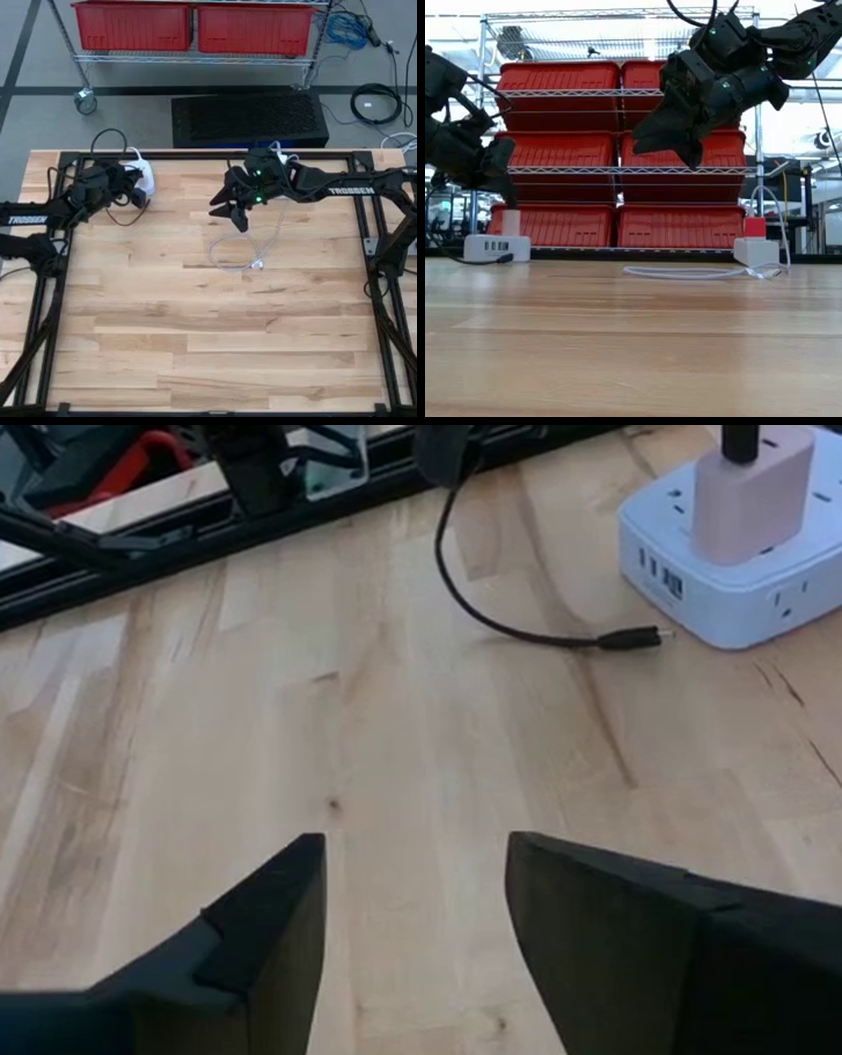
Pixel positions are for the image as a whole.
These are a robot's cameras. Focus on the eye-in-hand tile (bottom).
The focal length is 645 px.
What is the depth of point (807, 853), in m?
0.24
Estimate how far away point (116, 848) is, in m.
0.36
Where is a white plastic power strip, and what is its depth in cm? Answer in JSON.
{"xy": [747, 598], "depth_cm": 28.2}
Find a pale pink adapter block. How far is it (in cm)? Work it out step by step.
Position in the image: (757, 487)
Opposite edges: (697, 488), (808, 497)
Size in the image = √((808 − 697)² + (497 − 488)²) = 111 px
Physical size ≈ 4.8 cm
Depth = focal length × physical size / size in the image = 645 × 4.8 / 111 = 27.9 cm
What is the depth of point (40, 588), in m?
0.56
